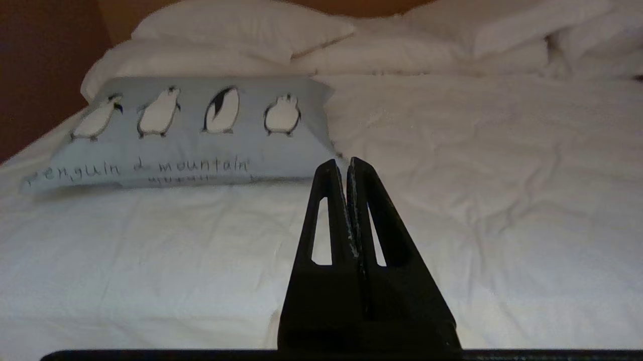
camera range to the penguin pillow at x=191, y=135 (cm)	57.0
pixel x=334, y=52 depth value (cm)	117.6
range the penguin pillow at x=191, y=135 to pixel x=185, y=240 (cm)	19.0
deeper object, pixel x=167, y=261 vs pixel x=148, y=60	pixel x=148, y=60
